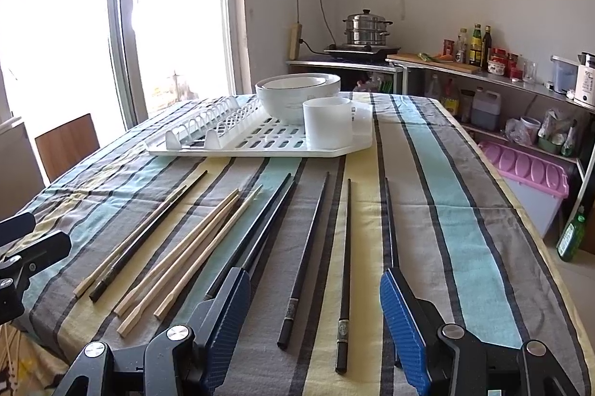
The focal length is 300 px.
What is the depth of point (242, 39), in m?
1.443
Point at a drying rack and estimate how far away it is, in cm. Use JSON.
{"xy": [255, 128], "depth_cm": 52.1}
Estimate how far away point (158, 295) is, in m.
0.207
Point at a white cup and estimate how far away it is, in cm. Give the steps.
Pixel: (327, 115)
Edges: (305, 125), (352, 121)
Size in pixels = √((352 − 305)² + (125 − 121)²) = 47 px
True size ≈ 6.5 cm
Depth = focal length × true size ÷ size in pixels = 300 × 6.5 ÷ 47 = 41.5 cm
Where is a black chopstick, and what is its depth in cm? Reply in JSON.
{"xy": [343, 327], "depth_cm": 18.2}
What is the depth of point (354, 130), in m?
0.465
